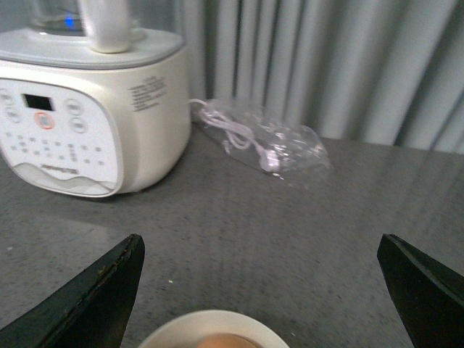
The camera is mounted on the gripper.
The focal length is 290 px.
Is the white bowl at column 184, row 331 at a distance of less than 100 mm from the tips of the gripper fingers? No.
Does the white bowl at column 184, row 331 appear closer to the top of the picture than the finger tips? No.
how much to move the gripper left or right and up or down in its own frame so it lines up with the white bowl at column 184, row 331 Left by 41 mm, down by 119 mm.
